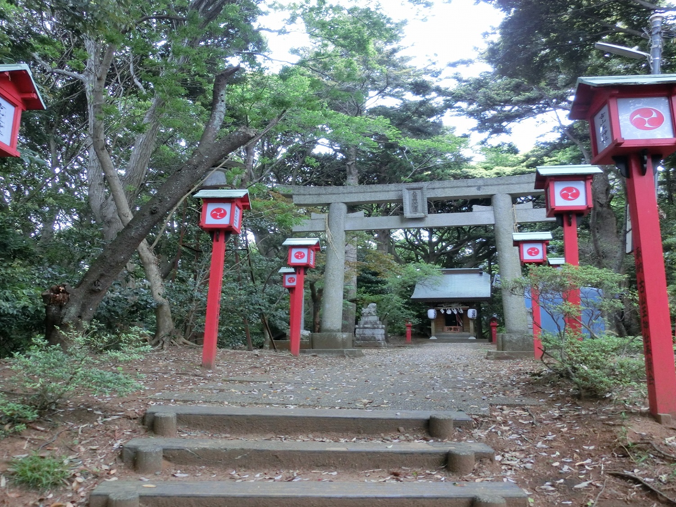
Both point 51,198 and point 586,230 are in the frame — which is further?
point 586,230

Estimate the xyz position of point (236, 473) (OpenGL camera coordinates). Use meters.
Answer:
(-0.70, -1.52, -3.38)

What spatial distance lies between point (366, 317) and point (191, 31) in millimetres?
13099

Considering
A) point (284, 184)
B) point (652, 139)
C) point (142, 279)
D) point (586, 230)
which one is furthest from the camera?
point (586, 230)

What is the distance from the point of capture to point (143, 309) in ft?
32.1

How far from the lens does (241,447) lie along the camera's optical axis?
3520 mm

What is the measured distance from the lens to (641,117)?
4153 millimetres

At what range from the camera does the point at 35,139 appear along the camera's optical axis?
10.6 meters

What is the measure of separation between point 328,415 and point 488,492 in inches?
54.0

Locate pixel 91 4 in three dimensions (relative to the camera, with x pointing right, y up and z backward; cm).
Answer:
(-300, 303, -582)

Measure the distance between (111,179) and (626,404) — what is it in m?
7.17

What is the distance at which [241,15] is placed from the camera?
30.0 feet

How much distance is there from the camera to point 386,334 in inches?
845

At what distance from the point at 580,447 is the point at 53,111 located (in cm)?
1308

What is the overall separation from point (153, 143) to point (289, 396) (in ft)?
22.4

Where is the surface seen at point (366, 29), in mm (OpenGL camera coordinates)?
(559, 4510, -10045)

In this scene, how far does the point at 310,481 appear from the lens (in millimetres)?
3240

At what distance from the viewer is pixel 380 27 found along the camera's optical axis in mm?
10092

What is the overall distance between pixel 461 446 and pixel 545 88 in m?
13.8

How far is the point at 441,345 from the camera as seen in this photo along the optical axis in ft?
58.2

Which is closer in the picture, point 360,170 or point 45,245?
point 45,245

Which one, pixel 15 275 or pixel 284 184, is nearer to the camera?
pixel 15 275

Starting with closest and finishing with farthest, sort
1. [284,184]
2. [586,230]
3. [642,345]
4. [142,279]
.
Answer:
1. [642,345]
2. [142,279]
3. [284,184]
4. [586,230]
